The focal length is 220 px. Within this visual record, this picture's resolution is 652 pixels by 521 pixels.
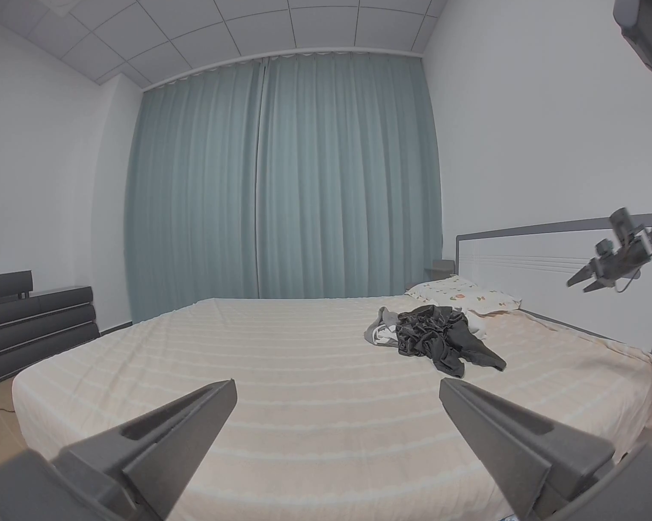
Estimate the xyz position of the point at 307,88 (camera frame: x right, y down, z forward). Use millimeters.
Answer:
(-193, -1709, 1896)

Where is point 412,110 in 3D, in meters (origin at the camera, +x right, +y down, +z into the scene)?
(0.837, -1.499, 1.875)

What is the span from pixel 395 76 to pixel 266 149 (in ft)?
5.029

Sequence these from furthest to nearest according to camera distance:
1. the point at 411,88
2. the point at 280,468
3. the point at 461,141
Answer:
1. the point at 411,88
2. the point at 461,141
3. the point at 280,468

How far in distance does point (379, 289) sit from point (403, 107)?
179.7 centimetres

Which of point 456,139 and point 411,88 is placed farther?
point 411,88

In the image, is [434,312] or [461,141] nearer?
[434,312]

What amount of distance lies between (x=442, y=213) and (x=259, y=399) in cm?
204.3

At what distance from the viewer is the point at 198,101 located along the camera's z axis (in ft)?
6.346

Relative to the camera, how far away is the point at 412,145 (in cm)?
189.1

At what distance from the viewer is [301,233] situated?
1944 mm

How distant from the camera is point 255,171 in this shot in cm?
193.1

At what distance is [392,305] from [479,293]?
50.9 centimetres

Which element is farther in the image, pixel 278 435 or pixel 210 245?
pixel 210 245

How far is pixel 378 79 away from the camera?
1872 millimetres

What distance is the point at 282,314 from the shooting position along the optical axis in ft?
3.912

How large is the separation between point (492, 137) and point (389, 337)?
1.378 m

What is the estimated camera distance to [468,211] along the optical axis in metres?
1.451

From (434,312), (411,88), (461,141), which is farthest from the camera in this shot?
(411,88)

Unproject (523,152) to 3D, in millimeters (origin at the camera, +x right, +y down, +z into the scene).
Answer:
(1020, -586, 843)

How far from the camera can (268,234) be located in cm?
195.4

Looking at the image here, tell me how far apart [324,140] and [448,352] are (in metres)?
1.951

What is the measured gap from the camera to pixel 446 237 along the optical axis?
1.804m
